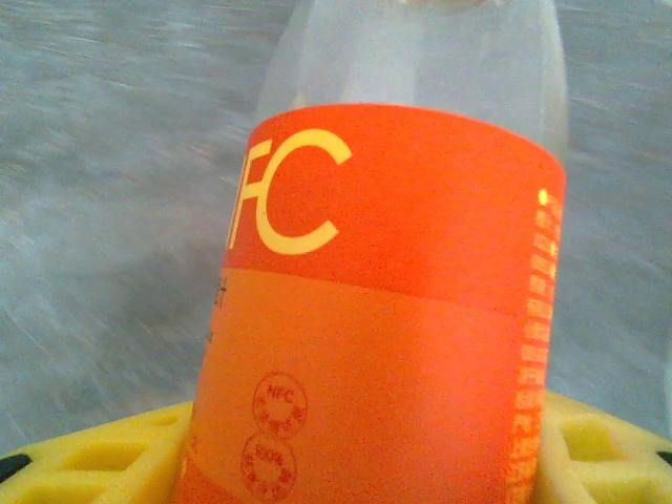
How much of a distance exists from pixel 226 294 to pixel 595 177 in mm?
312

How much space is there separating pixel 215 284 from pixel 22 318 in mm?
75

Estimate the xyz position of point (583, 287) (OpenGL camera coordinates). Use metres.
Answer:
(0.174, -0.024, -0.283)

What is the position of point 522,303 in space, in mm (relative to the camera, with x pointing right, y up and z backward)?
(27, -7, -59)

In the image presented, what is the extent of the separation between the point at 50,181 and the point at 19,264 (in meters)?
0.035

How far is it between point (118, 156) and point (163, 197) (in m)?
0.025

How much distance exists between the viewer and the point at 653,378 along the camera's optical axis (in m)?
0.306

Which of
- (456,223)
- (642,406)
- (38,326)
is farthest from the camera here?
(642,406)

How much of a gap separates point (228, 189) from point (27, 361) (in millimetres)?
107

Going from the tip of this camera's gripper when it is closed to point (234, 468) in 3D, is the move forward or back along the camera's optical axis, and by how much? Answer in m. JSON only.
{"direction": "back", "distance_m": 0.036}

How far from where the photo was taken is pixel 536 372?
6.2 cm

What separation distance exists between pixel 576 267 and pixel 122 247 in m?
0.279

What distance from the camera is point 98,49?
17.6 cm

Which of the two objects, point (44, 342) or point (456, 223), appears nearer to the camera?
point (456, 223)

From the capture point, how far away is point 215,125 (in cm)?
19.3

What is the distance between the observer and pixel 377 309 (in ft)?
0.176

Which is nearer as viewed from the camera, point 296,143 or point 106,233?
point 296,143

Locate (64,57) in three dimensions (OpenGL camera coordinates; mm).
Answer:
(-111, 82, -171)

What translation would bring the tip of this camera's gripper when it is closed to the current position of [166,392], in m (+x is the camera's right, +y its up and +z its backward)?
(-0.073, -0.026, -0.087)

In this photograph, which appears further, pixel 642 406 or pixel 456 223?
pixel 642 406

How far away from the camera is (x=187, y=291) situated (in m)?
0.185

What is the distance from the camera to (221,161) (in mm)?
194

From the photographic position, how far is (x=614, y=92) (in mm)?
304

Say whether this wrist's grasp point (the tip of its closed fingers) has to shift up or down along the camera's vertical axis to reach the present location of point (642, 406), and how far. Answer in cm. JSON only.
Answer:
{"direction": "down", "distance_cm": 7.8}

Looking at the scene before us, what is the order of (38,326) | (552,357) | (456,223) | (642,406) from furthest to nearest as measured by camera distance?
1. (642,406)
2. (552,357)
3. (38,326)
4. (456,223)

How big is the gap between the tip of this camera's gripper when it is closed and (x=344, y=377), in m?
0.045

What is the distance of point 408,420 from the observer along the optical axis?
5.2 cm
